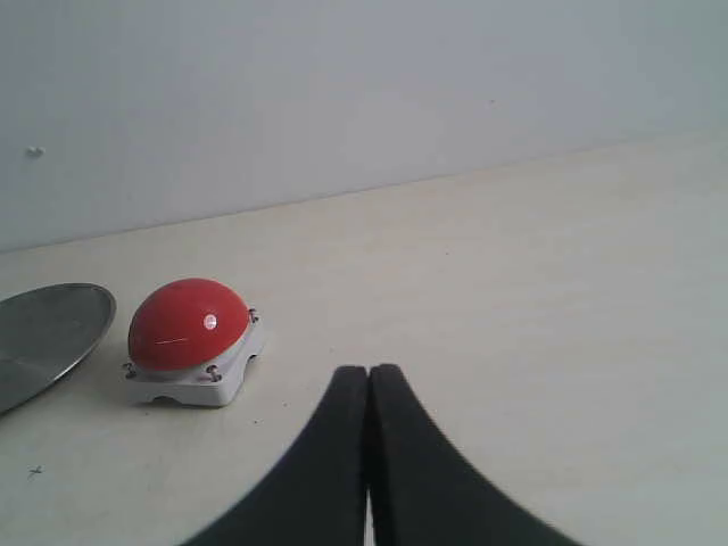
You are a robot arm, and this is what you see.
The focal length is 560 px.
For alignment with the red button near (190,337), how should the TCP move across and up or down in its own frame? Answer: Move the gripper 12.2 centimeters left and 12.4 centimeters down.
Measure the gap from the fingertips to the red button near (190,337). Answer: About 31.0 centimeters straight-line.
